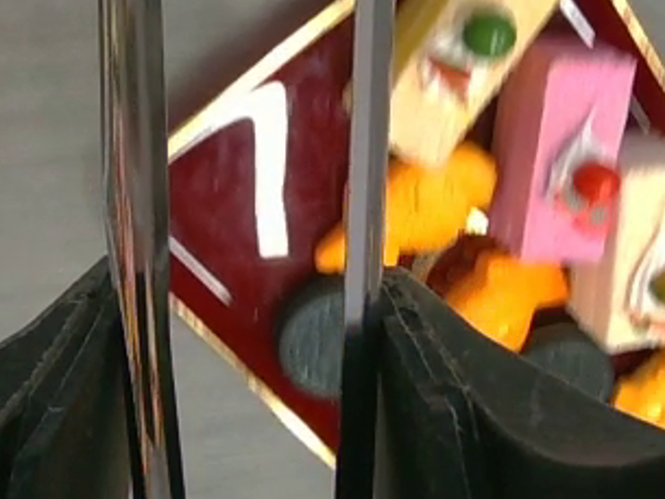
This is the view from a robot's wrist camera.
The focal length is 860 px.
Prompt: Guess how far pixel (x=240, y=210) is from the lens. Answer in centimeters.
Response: 28.0

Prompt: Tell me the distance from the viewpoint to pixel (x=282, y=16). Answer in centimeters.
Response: 25.7

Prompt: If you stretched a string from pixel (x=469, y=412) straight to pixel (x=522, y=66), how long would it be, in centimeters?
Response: 19.4

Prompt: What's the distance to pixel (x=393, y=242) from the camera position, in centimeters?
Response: 28.1

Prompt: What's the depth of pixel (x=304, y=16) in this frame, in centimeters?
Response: 25.8

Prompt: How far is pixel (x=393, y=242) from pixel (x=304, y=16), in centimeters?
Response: 7.8

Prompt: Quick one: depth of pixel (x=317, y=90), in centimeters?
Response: 26.7

